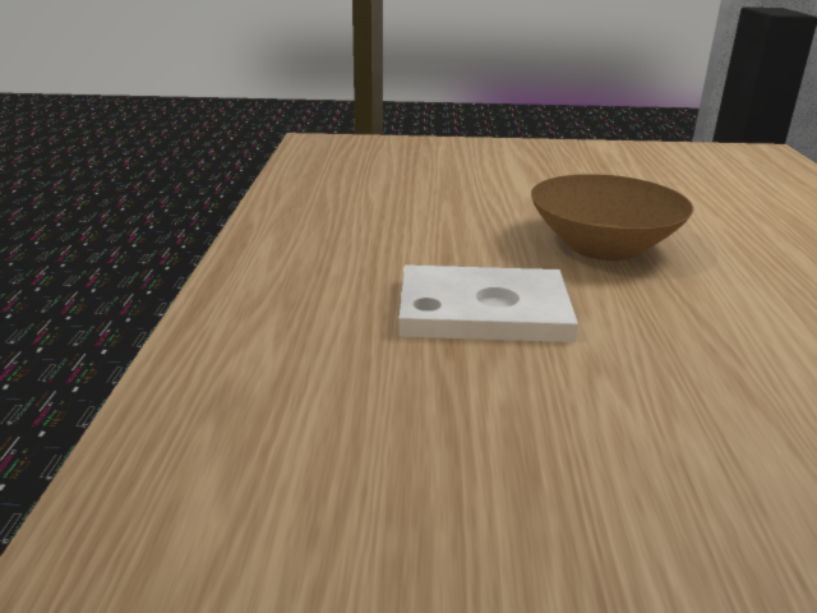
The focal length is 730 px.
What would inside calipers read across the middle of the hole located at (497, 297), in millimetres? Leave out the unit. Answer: 36
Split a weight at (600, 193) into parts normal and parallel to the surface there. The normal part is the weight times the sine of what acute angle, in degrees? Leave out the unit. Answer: 38
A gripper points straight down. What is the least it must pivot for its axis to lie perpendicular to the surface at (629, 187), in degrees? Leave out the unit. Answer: 59
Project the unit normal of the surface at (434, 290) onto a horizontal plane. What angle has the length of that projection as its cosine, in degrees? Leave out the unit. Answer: 90
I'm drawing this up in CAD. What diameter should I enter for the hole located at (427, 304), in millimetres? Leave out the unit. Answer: 23
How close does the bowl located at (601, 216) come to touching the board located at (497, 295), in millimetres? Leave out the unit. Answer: 45
